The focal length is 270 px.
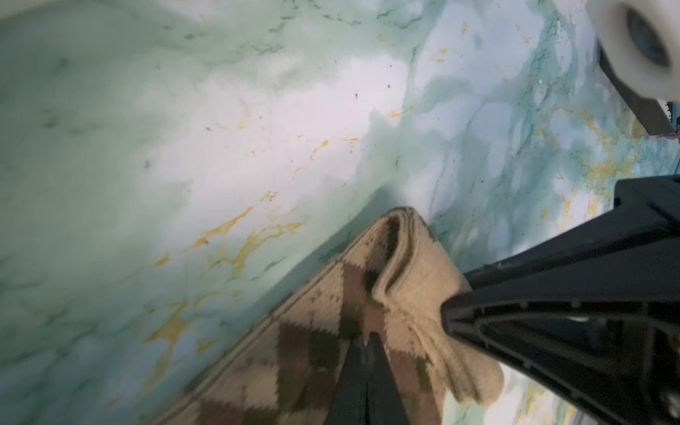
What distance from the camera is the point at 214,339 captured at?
0.090 m

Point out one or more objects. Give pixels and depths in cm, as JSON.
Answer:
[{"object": "socks", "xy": [296, 364], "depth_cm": 9.3}]

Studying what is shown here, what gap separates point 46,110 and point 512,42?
0.697 feet

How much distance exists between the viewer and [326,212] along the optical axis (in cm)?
10.4

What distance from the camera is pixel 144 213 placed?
8.1cm

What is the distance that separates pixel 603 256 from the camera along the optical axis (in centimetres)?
7.8

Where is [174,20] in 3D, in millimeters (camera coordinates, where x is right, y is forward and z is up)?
(-49, 81, 54)

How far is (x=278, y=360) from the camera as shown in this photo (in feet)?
0.300

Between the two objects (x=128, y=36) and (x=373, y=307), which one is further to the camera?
(x=373, y=307)

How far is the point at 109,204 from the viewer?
0.254 feet

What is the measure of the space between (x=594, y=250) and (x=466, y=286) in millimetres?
44

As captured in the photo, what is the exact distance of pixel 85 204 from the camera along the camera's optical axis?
75 mm

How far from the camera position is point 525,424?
163 millimetres

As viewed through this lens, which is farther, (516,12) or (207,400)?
(516,12)

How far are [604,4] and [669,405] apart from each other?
10.7 cm

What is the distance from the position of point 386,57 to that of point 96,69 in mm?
98

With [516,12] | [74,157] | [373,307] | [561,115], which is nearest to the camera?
[74,157]

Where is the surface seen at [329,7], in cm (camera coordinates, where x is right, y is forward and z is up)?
(-0.4, 10.1, 7.6)
